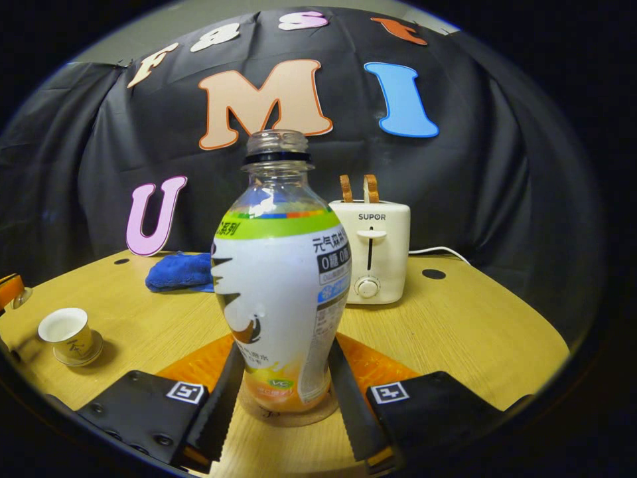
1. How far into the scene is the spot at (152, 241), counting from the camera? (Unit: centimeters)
48.5 cm.
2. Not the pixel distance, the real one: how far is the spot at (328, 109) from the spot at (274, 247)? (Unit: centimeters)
53.3 cm.
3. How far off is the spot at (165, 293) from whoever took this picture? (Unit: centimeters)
27.7 cm.
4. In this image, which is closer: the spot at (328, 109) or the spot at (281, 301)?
The spot at (281, 301).
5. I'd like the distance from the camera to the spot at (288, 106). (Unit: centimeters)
45.1 cm.
